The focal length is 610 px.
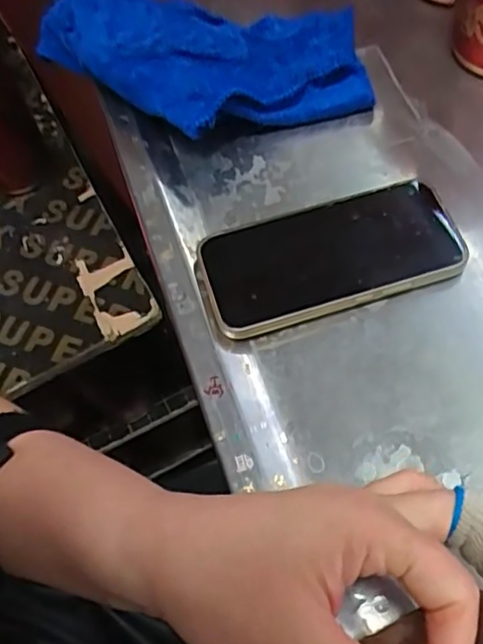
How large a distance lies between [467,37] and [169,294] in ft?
0.926

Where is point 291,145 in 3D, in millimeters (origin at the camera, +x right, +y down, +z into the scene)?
(37, -124, 441)

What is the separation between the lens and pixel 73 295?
1.938 ft

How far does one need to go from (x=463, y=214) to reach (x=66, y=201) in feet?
1.351

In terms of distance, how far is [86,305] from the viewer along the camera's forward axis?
1.909ft

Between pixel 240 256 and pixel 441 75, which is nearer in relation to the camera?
pixel 240 256

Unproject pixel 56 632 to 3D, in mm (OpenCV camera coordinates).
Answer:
(-105, 177, 340)

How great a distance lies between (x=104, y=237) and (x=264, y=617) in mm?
488

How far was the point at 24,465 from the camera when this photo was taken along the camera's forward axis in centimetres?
25.2

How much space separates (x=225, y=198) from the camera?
42.2 cm

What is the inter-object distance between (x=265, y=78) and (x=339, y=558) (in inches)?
13.28

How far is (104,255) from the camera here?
1.985 feet

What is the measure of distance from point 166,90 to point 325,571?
0.320 m

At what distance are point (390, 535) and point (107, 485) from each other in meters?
0.110

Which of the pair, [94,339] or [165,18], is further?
[94,339]

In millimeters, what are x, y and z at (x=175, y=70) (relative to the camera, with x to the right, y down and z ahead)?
(-42, -164, 424)

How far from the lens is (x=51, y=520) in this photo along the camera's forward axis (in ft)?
0.744

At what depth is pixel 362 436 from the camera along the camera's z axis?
325 millimetres

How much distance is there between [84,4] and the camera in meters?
0.451

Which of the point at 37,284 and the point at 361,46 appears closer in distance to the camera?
the point at 361,46

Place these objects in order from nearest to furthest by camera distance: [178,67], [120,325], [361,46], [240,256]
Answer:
[240,256] < [178,67] < [361,46] < [120,325]

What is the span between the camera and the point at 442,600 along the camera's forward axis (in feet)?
0.626

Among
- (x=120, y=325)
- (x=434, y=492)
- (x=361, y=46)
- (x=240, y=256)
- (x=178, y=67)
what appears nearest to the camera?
(x=434, y=492)
